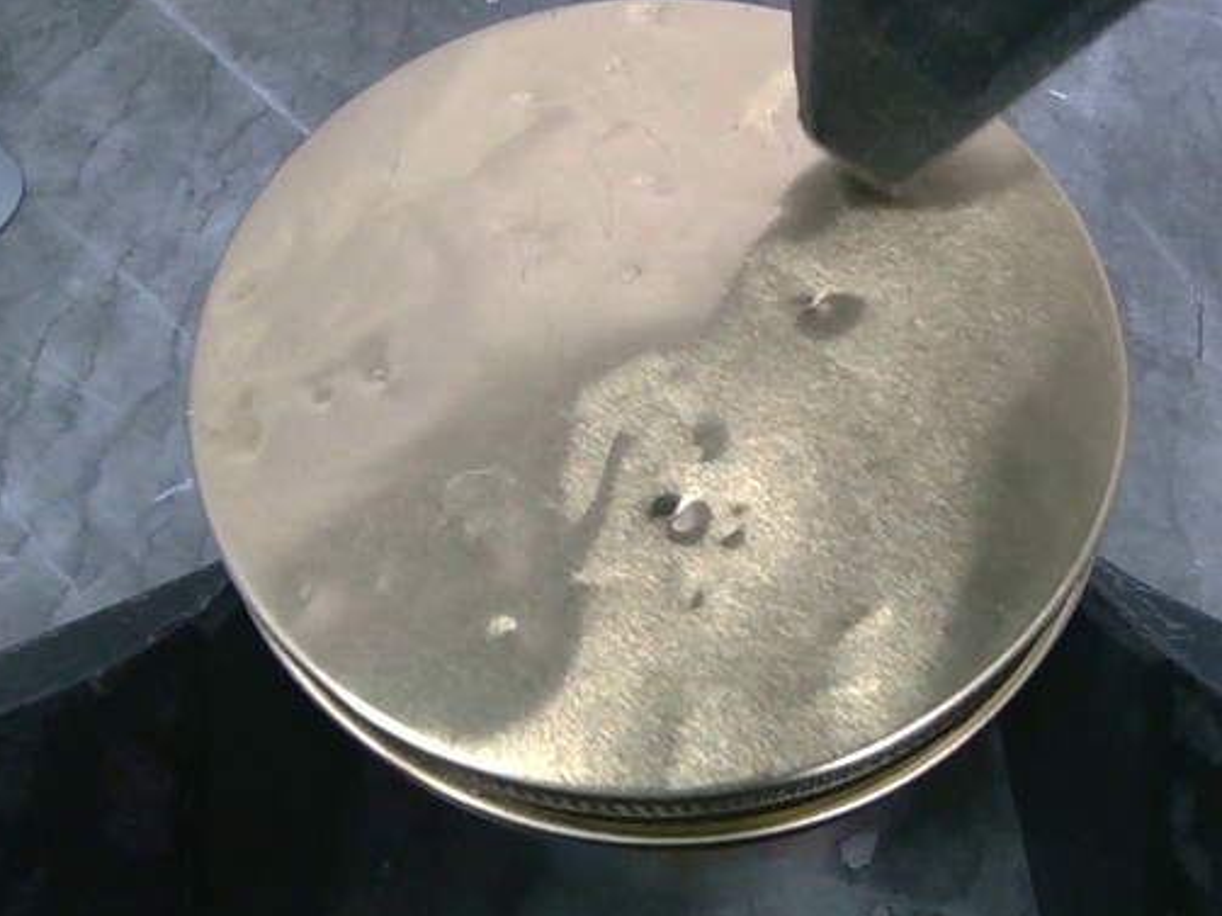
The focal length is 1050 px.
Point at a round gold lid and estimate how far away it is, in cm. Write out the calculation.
Location: (657, 411)
Opposite edges: (193, 402), (1126, 402)
Span in the image = 1126 - 193 = 933 px
Actual span ≈ 7.8 cm
Distance = focal length × actual span / span in the image = 1050 × 7.8 / 933 = 8.8 cm
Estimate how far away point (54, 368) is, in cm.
16.5
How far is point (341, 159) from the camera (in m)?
0.099
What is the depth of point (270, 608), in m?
0.079
